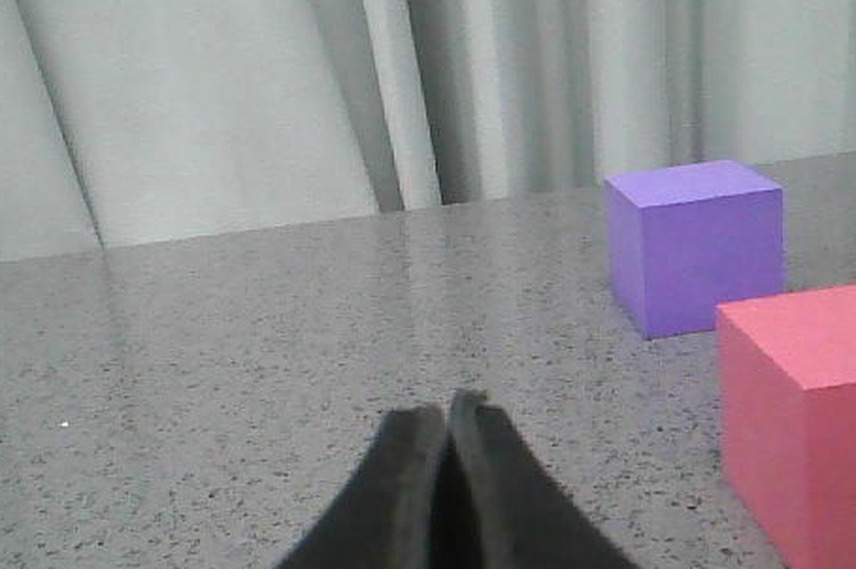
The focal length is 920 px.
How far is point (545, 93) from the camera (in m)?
0.672
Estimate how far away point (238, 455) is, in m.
0.348
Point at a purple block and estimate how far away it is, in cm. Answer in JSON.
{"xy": [694, 228], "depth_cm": 38.4}
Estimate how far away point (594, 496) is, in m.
0.292
